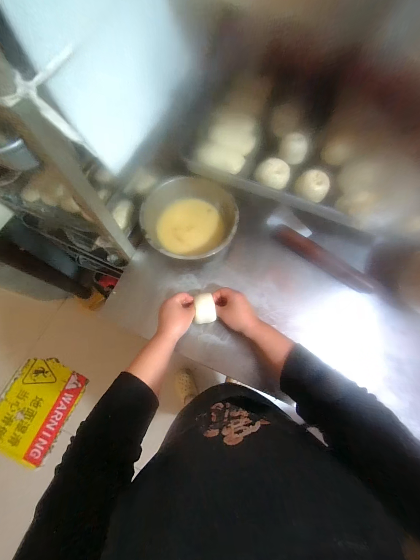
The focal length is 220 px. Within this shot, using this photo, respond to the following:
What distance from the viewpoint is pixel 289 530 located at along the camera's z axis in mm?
265

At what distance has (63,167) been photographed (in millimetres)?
278

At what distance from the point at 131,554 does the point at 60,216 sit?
2.264 ft

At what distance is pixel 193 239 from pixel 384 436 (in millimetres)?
479

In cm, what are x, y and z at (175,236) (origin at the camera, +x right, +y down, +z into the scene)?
(-8.7, -10.8, 54.1)

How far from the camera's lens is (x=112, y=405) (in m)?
0.329

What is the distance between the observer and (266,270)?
539mm

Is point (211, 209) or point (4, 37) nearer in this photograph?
point (4, 37)

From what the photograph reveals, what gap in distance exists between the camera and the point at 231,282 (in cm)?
54.7

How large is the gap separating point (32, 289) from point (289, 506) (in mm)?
1228

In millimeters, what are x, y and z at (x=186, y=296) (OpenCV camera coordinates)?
(-50, 36, 460)

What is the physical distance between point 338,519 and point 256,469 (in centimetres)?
10.2

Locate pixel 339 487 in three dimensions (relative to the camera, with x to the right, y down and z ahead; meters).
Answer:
(0.164, 0.262, 0.274)

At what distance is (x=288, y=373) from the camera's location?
0.384 m

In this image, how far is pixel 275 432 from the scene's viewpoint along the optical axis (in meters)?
0.339

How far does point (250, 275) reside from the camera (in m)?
0.547

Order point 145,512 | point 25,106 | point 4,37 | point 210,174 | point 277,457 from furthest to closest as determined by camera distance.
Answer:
point 210,174 → point 277,457 → point 145,512 → point 25,106 → point 4,37

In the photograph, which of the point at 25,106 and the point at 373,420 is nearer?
the point at 25,106

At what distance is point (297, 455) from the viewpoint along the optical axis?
1.026 feet

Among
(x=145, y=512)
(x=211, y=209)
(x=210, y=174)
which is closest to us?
(x=145, y=512)

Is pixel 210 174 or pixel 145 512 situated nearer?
pixel 145 512

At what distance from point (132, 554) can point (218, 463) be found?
5.16 inches

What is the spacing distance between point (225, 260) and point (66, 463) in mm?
469
